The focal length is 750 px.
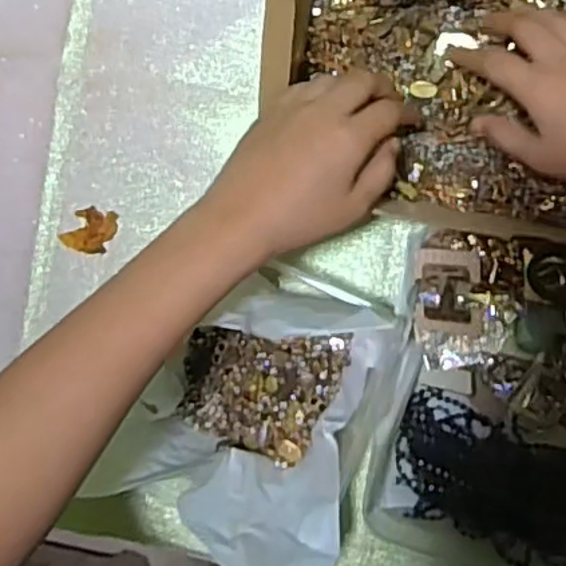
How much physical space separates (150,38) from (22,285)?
210mm

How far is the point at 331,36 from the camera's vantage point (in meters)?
0.505

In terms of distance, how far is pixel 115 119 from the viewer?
21.64 inches

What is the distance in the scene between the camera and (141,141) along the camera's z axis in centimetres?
54.9

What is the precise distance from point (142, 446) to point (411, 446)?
0.576ft

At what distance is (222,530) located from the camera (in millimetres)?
476

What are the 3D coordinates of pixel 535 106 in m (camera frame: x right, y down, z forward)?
(0.138, -0.097, 0.398)

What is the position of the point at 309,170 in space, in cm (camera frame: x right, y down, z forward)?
(1.4, -5.9, 38.2)

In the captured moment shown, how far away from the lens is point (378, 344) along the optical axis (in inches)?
19.67

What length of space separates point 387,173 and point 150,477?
0.238 m

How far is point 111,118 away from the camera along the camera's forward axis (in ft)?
1.803

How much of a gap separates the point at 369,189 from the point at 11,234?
30.2 centimetres

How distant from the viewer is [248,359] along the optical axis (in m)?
0.528

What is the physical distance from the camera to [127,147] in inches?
21.64

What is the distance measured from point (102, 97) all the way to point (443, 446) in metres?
0.344

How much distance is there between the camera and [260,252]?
0.380 m

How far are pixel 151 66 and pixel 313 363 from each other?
246mm

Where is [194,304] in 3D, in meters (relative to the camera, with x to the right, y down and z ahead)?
(-0.043, 0.009, 0.371)
